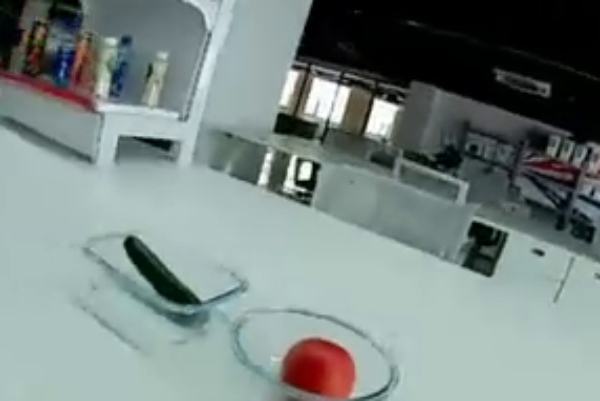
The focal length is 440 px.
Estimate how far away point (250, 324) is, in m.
0.44
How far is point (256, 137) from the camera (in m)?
3.25
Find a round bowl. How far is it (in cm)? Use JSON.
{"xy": [267, 330], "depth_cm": 45.4}
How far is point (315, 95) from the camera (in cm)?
671.3
